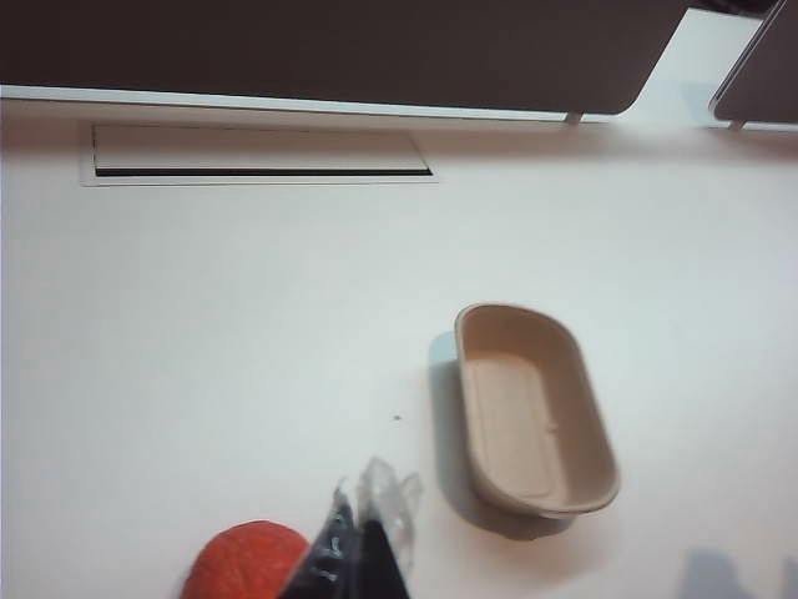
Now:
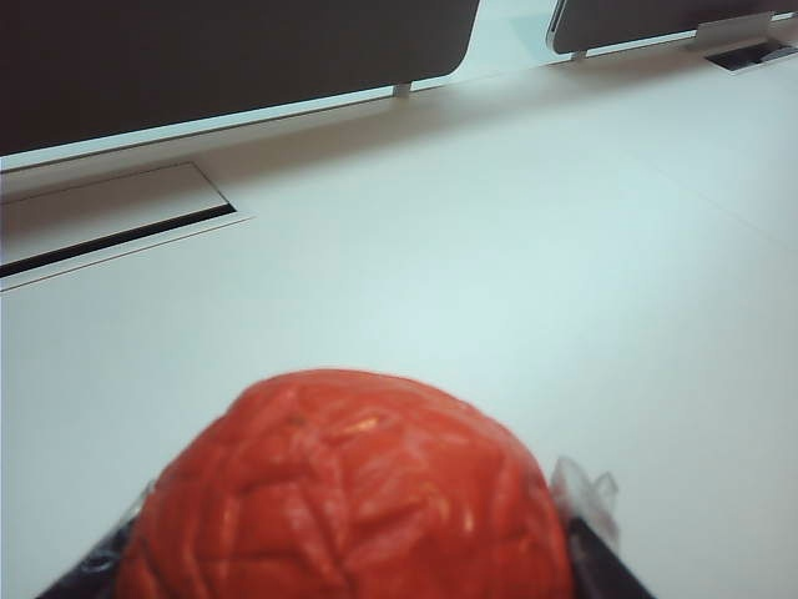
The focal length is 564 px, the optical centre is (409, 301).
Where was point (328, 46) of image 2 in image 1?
[528, 72]
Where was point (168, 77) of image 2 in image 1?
[411, 70]
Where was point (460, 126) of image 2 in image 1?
[615, 158]
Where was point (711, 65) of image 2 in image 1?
out of view
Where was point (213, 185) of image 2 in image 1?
[420, 154]
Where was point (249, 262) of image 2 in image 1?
[436, 211]
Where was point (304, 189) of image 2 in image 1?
[483, 173]
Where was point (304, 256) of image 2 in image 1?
[475, 218]
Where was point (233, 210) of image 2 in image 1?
[431, 174]
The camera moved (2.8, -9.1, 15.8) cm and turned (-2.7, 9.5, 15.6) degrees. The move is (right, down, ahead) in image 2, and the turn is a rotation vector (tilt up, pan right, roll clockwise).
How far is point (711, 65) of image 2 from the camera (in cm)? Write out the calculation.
Same point in image 1: out of view, so can't triangulate
Depth by eye ~ 110.8 cm
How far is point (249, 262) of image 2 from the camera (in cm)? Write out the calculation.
Same point in image 1: (436, 211)
Lens distortion: small
Corrected for the turn = (436, 211) rotated by (2.7, -9.5, -15.6) degrees = (314, 192)
Disparity in y = 192 - 262 = -70 px
Pixels from centre = 192 - 301 = -109 px
Depth = (focal length * move down - pixels from centre * move ahead) / disparity = (564 * (-9.1) - (-109) * 15.8) / (-70) = (-5132.4 - (-1722.2)) / (-70) = -3410.2 / (-70) = 48.7 cm
